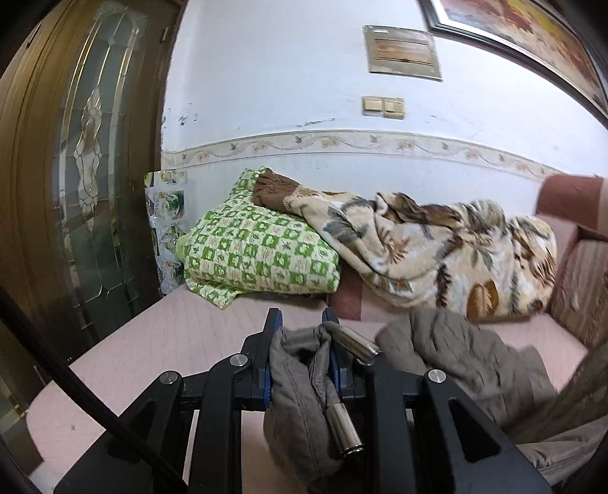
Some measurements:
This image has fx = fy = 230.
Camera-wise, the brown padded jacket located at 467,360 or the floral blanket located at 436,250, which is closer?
the brown padded jacket

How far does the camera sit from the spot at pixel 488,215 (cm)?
63.3 centimetres

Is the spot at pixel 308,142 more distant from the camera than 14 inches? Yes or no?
yes

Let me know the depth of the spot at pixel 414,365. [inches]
12.3 inches

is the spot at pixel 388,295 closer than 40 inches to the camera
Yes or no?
yes

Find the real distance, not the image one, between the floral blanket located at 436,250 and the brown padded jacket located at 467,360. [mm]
365 millimetres

